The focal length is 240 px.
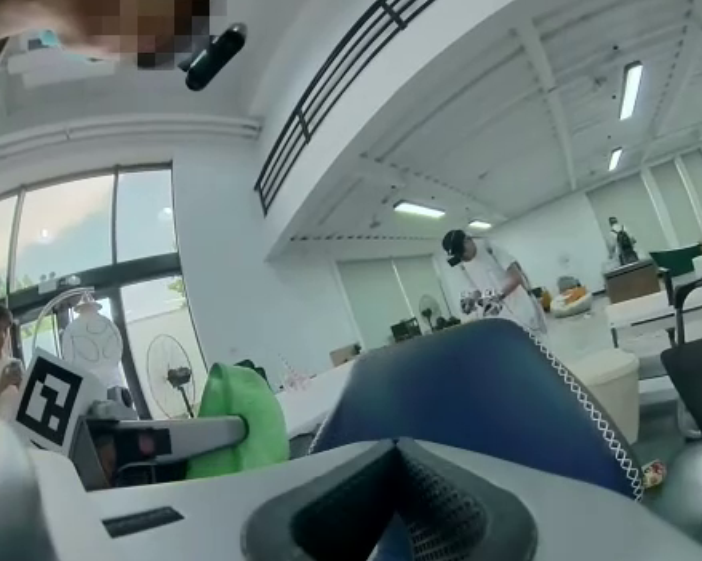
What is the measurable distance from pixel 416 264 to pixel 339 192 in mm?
3168

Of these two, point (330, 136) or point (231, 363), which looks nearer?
point (330, 136)

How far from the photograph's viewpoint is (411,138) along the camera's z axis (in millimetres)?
2453

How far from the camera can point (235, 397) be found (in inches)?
7.62

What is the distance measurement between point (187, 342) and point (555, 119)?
550.8 centimetres

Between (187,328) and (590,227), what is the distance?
7.893 metres

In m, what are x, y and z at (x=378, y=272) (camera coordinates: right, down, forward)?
(0.552, -0.171, 4.999)

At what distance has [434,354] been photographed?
0.301 metres

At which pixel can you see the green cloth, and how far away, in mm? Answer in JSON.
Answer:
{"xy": [256, 413], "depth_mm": 196}

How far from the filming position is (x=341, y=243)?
15.232 feet

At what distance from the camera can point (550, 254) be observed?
4584 millimetres

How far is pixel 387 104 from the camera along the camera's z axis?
166.1 cm

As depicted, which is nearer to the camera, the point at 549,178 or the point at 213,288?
the point at 213,288

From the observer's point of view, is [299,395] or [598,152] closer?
[299,395]

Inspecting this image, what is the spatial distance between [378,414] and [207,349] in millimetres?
3344

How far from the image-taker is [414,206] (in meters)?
3.320

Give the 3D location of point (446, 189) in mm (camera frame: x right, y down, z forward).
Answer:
(1497, -1524, 3690)

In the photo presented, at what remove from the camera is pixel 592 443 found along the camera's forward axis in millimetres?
117
